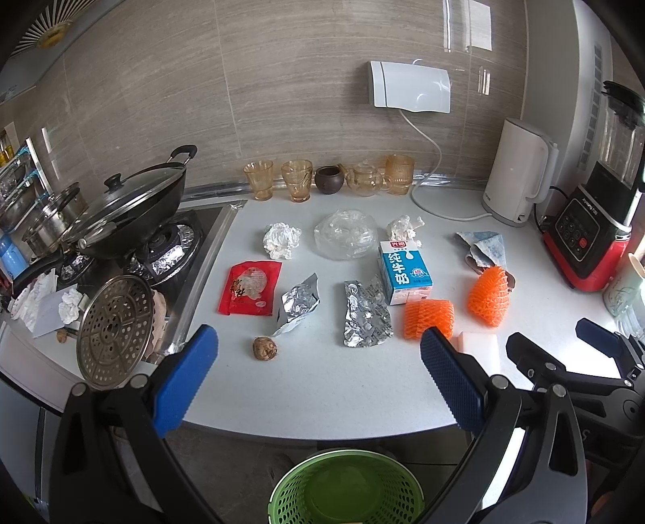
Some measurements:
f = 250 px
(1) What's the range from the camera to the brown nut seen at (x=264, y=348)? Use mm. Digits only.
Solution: 308
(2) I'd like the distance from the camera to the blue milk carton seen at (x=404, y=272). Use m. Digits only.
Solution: 0.357
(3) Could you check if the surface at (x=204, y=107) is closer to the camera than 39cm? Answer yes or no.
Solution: no
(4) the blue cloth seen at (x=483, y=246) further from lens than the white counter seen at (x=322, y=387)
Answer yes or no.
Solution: yes
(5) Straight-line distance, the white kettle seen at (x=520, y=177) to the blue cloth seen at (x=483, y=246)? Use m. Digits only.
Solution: 0.221
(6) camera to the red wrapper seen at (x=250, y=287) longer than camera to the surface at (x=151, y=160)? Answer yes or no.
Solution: no
